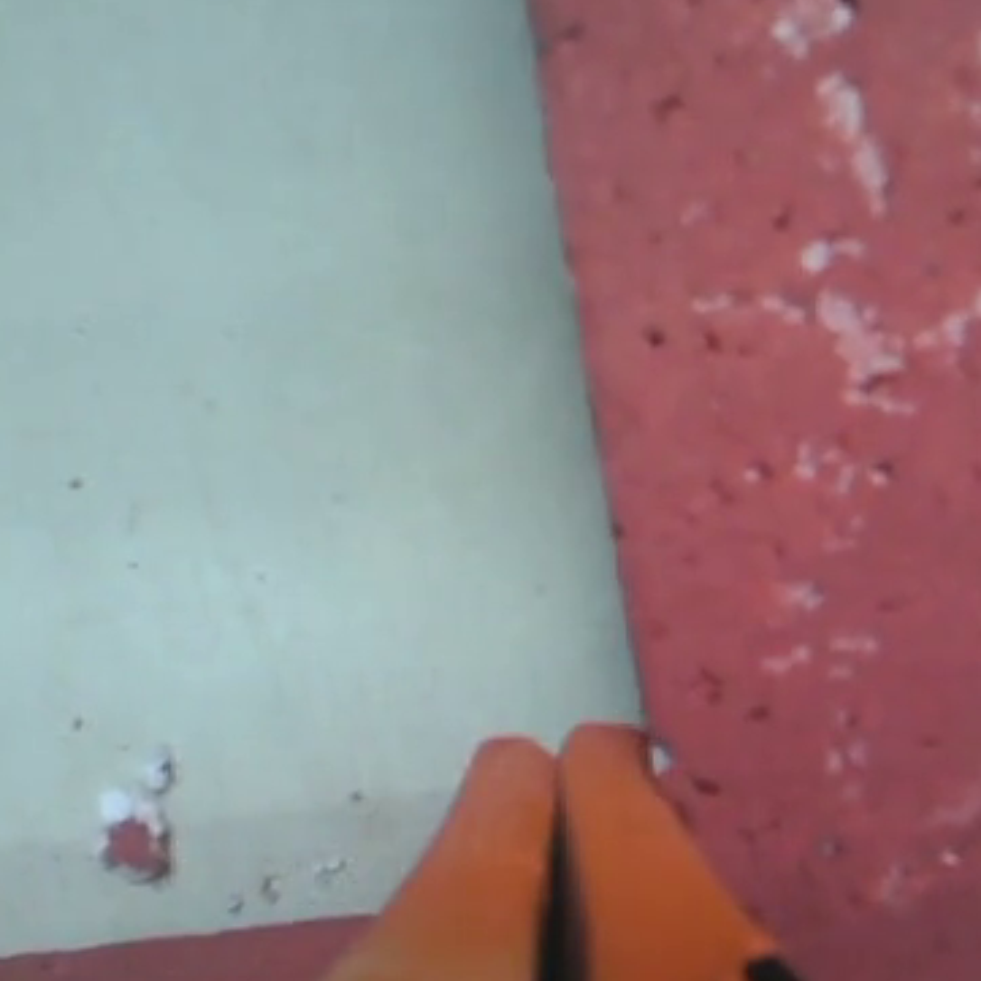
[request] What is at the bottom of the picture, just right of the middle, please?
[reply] Two orange gripper fingers
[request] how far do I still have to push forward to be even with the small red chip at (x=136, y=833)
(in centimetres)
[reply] approximately 3.3cm
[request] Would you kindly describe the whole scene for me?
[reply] A smooth, pale grey-green area fills most of the left side, with a few dark specks and a small reddish spot near its lower left. A red surface with dark pits and worn white marks runs down the right side and shows along the bottom left. Two orange gripper fingers reach in from the bottom edge.
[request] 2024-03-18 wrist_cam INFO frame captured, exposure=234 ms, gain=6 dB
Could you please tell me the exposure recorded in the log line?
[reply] 234 ms
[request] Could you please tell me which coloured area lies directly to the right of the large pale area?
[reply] The red, speckled surface
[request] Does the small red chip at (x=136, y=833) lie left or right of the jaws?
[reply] left
